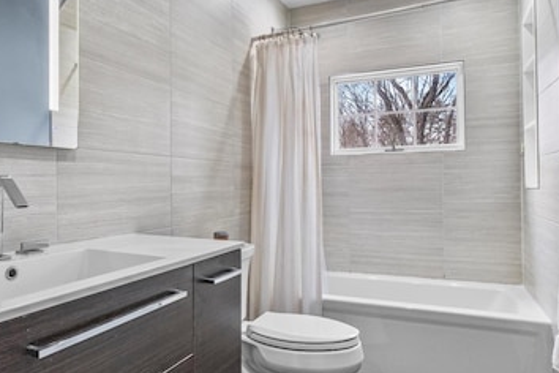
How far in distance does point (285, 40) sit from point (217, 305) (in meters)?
1.85

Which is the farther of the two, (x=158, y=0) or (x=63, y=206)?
(x=158, y=0)

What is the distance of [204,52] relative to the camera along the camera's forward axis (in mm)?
2346

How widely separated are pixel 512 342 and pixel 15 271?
2.31 metres

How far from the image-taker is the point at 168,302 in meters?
1.10

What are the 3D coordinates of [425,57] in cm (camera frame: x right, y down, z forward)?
(100, -90, 322)

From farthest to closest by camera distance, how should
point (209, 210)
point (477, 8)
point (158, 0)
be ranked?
point (477, 8)
point (209, 210)
point (158, 0)

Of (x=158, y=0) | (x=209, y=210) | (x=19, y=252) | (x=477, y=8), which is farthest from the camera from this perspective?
(x=477, y=8)

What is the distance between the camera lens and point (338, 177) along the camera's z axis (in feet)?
11.2

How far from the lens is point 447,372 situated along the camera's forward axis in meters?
2.45

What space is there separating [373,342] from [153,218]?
147 cm

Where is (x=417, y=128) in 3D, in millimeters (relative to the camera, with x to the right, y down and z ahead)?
(975, -418, 3314)

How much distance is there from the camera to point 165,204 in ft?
6.52

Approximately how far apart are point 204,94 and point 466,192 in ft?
6.24

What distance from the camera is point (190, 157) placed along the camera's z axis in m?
2.20

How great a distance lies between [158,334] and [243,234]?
5.55ft

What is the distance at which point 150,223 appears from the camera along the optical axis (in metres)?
1.89

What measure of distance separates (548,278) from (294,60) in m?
1.77

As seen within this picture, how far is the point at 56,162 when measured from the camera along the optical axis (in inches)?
55.7

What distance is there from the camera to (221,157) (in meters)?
2.52

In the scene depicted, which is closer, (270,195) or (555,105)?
(555,105)

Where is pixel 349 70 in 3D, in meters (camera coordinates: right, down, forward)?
(0.51, -0.89, 3.42)
